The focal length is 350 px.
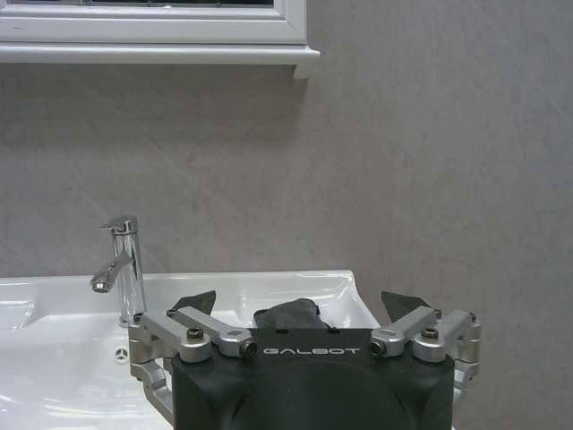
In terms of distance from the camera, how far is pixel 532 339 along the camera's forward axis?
2.319 feet

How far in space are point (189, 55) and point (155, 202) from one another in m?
0.254

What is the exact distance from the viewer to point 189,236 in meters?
0.633

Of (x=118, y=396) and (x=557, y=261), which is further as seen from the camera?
(x=557, y=261)

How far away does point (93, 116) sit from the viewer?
1.943 feet

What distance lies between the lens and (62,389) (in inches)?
19.31

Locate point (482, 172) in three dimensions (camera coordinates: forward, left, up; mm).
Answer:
(636, -367, 81)

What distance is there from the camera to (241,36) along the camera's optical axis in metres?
0.503

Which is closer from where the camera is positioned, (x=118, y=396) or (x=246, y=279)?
(x=118, y=396)

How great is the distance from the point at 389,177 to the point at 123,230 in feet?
1.497

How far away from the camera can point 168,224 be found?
2.059 feet

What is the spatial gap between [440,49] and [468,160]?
19.9 cm

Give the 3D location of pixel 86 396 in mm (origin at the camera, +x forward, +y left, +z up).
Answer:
(486, 274, -253)

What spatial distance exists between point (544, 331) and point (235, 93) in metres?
0.766

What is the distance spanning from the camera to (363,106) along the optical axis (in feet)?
1.982

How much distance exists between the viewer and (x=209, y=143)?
606 millimetres

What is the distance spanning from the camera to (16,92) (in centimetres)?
58.3

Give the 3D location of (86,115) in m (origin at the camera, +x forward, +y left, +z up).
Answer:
(0.591, 0.333, 0.173)

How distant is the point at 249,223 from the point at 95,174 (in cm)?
28.2

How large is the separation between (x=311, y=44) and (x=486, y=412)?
821 millimetres
